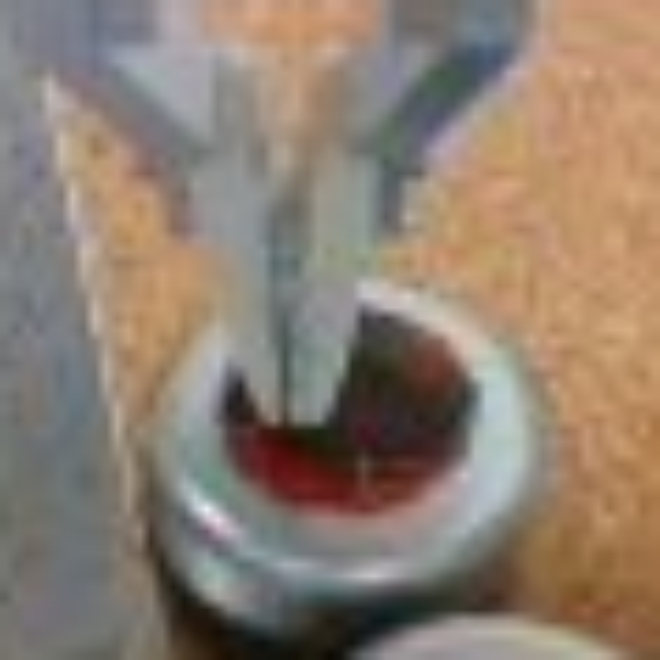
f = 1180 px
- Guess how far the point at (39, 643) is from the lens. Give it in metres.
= 1.062
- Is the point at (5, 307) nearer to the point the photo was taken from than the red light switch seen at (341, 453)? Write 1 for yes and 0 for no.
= 0
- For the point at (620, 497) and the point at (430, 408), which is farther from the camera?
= point at (620, 497)
